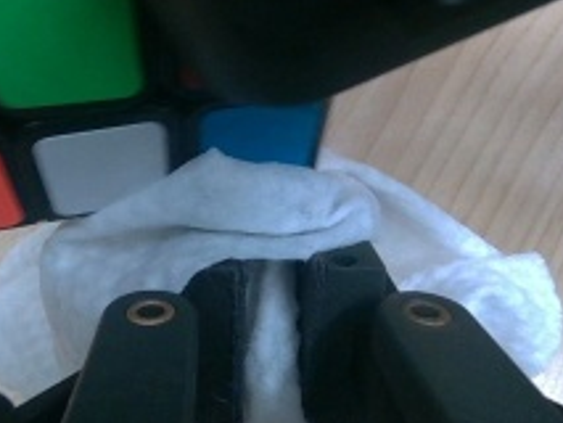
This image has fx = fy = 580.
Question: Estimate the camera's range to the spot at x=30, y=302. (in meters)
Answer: around 0.128 meters

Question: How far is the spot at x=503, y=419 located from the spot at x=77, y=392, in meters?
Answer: around 0.049 meters

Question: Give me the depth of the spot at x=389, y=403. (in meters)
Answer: around 0.085 meters

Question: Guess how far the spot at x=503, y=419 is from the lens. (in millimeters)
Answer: around 67 millimeters

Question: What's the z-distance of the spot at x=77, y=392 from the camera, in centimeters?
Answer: around 6.7 centimeters

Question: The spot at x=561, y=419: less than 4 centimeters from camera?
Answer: no

